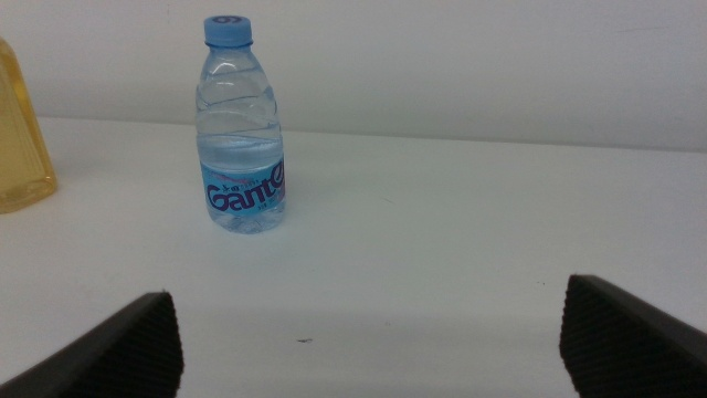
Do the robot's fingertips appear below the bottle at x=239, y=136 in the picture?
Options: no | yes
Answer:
yes
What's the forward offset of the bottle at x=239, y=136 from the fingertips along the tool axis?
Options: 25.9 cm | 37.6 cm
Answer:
25.9 cm
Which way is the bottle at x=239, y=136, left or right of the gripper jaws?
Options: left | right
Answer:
left
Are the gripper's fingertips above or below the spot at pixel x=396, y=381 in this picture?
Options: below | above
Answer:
above
